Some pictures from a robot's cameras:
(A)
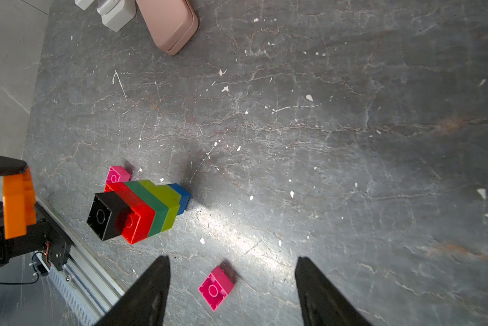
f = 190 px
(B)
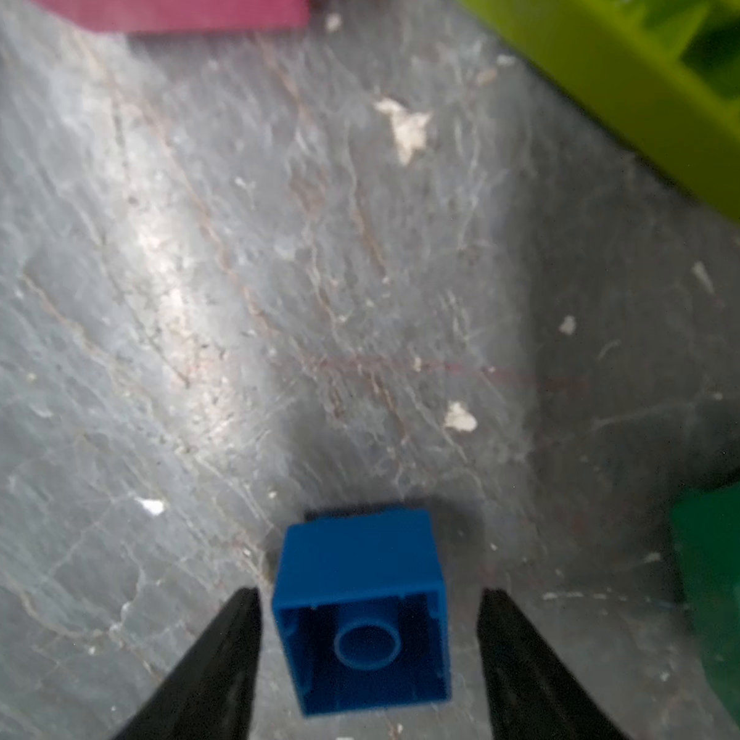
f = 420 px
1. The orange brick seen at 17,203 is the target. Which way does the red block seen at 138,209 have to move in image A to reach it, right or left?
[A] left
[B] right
A
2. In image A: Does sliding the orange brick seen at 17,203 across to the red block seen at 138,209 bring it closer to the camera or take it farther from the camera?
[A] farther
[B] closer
A
